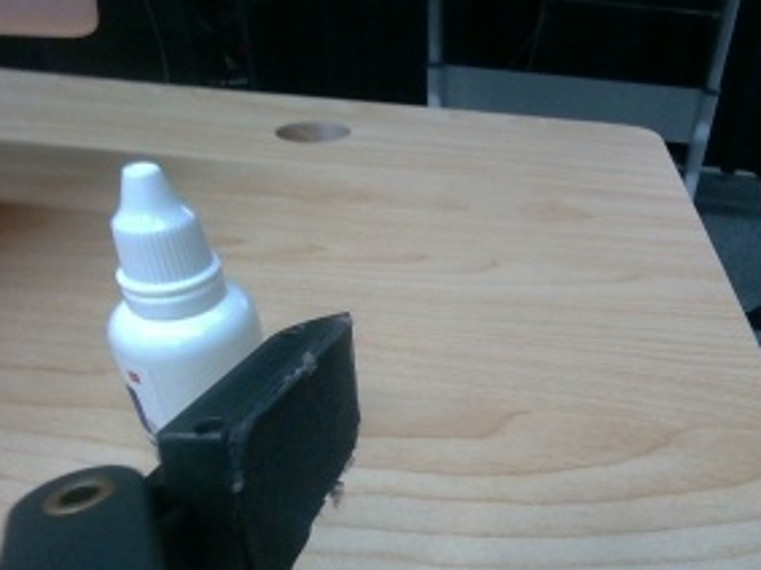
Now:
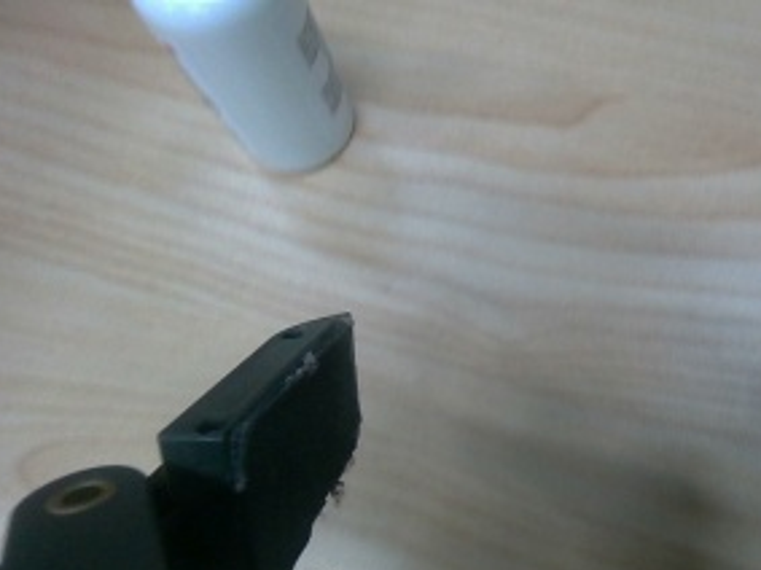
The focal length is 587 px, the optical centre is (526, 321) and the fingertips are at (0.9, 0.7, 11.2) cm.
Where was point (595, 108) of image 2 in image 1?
[506, 422]
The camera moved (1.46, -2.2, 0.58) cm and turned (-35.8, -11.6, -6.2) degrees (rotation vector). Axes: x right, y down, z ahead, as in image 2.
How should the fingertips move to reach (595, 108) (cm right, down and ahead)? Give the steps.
Same point in image 1: (506, 422)
Lens distortion: small
Corrected for the turn = (506, 422) rotated by (35.8, 11.6, 6.2) degrees = (644, 36)
Disparity in y = 36 − 108 = -72 px
Pixels from centre = 36 − 321 = -285 px
Depth = (focal length × move down − pixels from centre × move ahead) / disparity = (587 × (-2.2) − (-285) × 0.58) / (-72) = (-1291.4 − (-165.3)) / (-72) = -1126.1 / (-72) = 15.6 cm
Right of the camera = (x − centre x) × depth / focal length = (595 − 526) × 15.6 / 587 = 1.8 cm
Down from the camera = (y − centre y) × depth / focal length = (108 − 321) × 15.6 / 587 = -5.7 cm
Offset = (right, down, depth) − fingertips = (1.8, -5.7, 15.6) − (0.9, 0.7, 11.2) = (0.9, -6.4, 4.4) cm
Is that point where the fingertips would close? no
